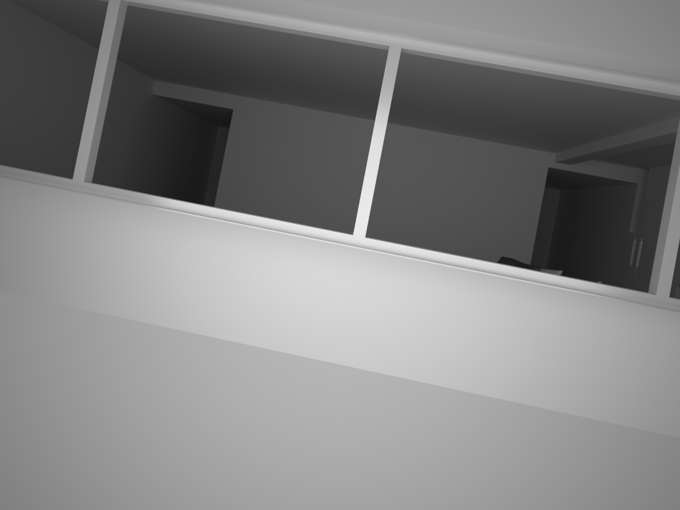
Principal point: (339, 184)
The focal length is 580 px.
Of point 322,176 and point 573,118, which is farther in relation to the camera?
point 322,176

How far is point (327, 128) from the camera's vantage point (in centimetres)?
960

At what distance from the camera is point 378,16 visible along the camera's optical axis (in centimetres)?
419

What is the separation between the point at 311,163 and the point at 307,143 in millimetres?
346

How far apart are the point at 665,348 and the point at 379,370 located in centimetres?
195

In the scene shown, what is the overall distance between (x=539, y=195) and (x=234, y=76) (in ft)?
16.7

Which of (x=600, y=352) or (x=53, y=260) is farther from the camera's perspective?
(x=53, y=260)

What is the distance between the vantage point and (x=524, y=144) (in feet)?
29.6

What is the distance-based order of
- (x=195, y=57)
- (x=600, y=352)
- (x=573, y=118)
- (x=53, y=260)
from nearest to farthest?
(x=600, y=352) → (x=53, y=260) → (x=573, y=118) → (x=195, y=57)

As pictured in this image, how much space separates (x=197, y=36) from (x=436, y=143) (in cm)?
467

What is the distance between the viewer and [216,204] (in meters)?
9.69

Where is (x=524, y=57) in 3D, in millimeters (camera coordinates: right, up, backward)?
(1185, 816, -3745)

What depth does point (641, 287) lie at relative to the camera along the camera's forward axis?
8.43 meters

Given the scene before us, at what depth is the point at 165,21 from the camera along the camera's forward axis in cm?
562

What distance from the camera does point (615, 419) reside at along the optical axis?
398 centimetres

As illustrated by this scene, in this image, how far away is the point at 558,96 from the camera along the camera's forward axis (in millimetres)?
5585

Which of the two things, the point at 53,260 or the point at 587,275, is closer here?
the point at 53,260

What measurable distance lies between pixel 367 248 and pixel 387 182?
576 cm

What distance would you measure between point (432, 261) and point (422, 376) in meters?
0.94

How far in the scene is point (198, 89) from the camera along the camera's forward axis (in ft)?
32.1

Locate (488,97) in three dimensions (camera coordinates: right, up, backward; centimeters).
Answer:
(158, 93, -621)

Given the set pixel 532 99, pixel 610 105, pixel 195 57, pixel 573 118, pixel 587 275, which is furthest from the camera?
pixel 587 275

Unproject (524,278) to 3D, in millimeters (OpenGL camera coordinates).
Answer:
(1182, -601, -3750)
